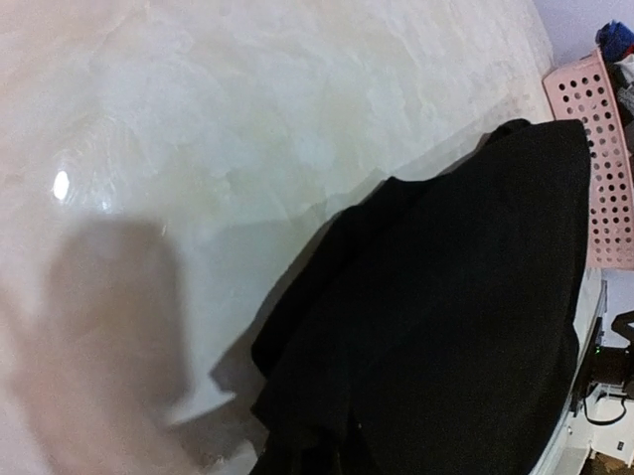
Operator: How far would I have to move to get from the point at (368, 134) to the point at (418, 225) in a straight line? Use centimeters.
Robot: 4
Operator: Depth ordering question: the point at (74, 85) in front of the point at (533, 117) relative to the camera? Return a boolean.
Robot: True
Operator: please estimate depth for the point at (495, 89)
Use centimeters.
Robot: 22
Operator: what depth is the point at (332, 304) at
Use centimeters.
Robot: 11
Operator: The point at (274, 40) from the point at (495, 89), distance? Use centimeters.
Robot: 19
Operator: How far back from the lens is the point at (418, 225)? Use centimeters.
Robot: 13
